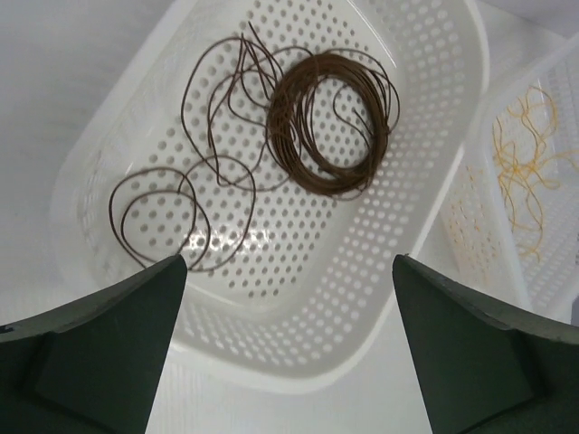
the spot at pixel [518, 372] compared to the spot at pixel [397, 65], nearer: The spot at pixel [518, 372].
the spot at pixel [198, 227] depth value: 28.4cm.
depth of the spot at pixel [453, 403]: 9.5cm.
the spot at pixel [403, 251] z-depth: 29.5cm.
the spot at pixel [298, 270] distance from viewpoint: 33.6cm.
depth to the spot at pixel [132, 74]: 17.7cm.
